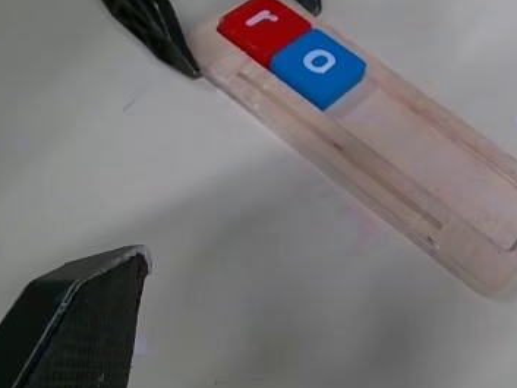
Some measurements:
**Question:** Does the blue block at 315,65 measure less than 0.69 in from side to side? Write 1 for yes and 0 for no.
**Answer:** 0

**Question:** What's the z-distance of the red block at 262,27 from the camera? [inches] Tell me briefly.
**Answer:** 10.2 in, roughly.

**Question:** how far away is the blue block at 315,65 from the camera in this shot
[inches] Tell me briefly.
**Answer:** Depth: 9.9 in.

